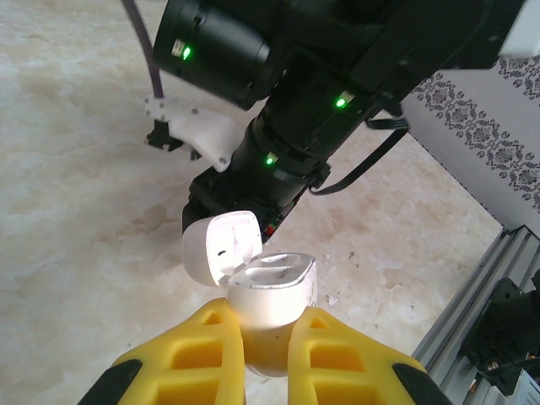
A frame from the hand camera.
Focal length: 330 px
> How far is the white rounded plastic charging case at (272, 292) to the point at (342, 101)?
13.0 cm.
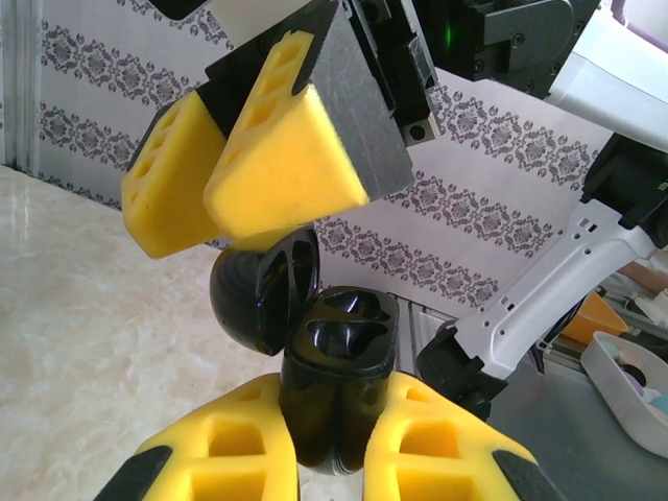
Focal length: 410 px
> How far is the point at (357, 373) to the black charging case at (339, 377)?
0.3 cm.
